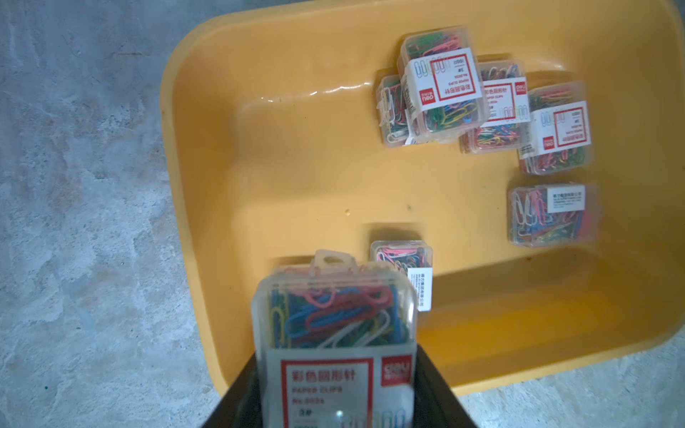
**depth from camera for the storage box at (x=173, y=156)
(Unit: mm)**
About 142 millimeters.

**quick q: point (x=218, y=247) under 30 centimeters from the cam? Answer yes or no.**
yes

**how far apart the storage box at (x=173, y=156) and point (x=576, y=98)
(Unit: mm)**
~309 millimeters

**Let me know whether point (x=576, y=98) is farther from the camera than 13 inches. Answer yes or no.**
no

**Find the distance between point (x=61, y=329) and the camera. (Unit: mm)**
213 millimeters from the camera.

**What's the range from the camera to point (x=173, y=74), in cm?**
It's roughly 14.0 centimeters from the lens.

